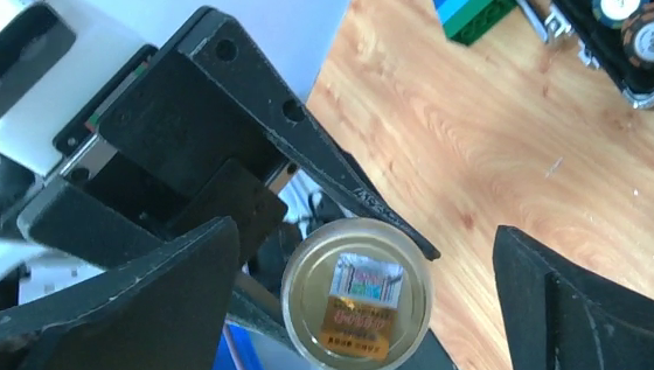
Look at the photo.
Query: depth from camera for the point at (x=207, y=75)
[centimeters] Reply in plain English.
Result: The range from the camera to the point at (x=207, y=75) is 18.6 centimeters.
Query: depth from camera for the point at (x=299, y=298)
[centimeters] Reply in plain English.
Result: The range from the camera to the point at (x=299, y=298) is 14.4 centimeters.
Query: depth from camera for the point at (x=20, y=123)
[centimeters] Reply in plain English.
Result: The range from the camera to the point at (x=20, y=123) is 17.2 centimeters.
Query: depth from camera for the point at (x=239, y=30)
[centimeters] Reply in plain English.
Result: The range from the camera to the point at (x=239, y=30) is 17.7 centimeters.
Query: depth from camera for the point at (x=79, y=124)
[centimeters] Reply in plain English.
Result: The range from the camera to the point at (x=79, y=124) is 18.1 centimeters.
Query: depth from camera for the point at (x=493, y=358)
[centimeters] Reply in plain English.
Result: The range from the camera to the point at (x=493, y=358) is 44.2 centimeters.
